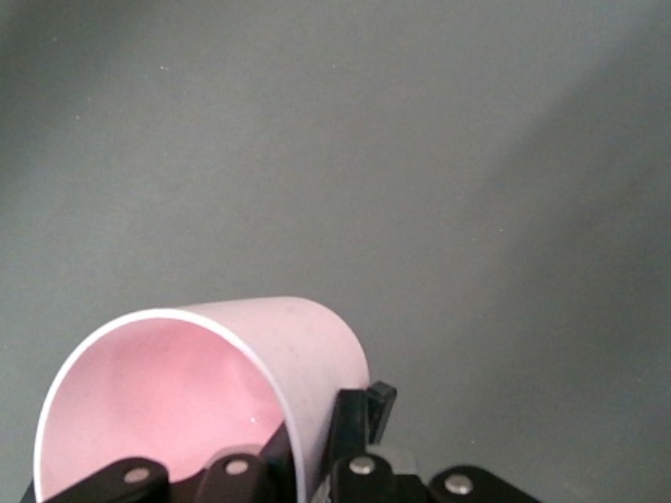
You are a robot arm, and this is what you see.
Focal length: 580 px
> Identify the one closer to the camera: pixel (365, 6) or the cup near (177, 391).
The cup near (177, 391).
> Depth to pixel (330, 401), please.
Approximately 15.4 centimeters.
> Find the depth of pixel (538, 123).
Approximately 51.8 centimeters.
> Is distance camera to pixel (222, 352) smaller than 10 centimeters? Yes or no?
No.
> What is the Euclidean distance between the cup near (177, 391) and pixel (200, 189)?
Approximately 40.0 centimeters.
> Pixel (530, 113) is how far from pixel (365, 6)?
Approximately 17.7 centimeters.
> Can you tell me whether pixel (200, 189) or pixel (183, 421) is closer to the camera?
Pixel (183, 421).
